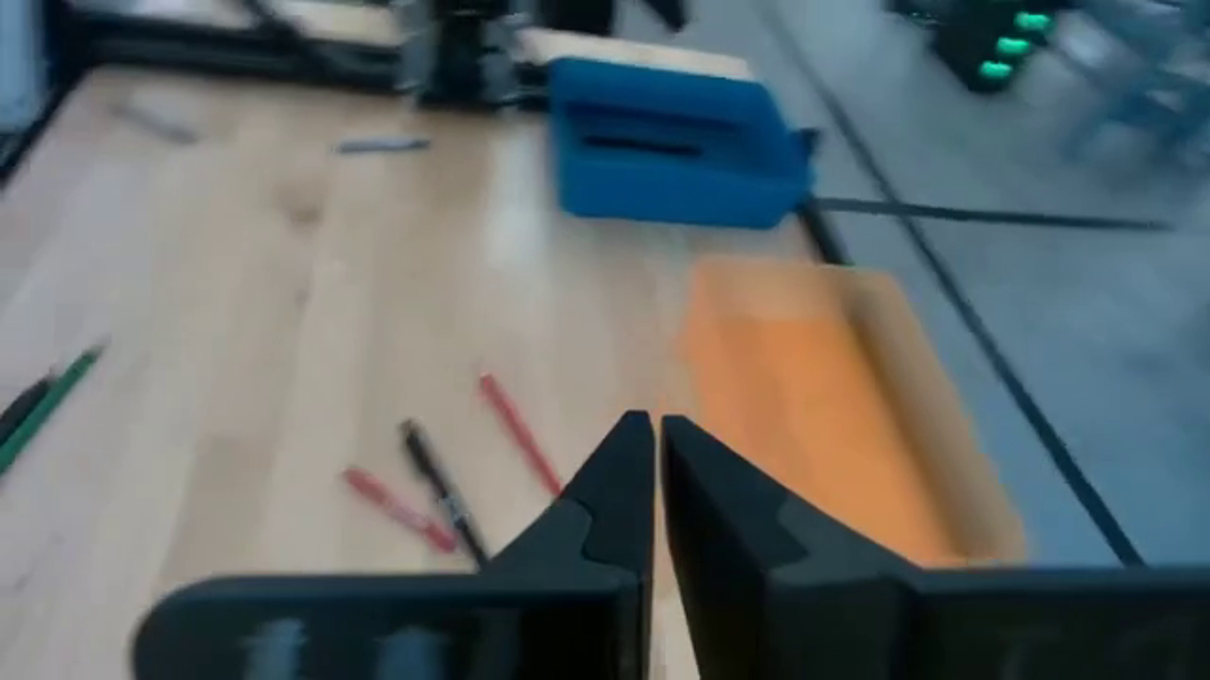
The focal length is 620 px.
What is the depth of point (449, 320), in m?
0.489
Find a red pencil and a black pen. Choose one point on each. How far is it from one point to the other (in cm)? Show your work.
Red pencil: at (371, 490), depth ~ 39.0 cm
Black pen: at (418, 450), depth ~ 41.1 cm
Gap across the image ~ 3.2 cm
Depth gap = 41.1 - 39.0 = 2.1 cm
Straight-line distance = sqrt(gap across the image**2 + depth gap**2) = sqrt(3.2**2 + 2.1**2) = 3.8 cm
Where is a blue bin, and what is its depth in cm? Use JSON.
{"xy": [666, 172], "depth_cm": 56.4}
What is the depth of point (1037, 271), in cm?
227.9
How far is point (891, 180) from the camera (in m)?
2.465
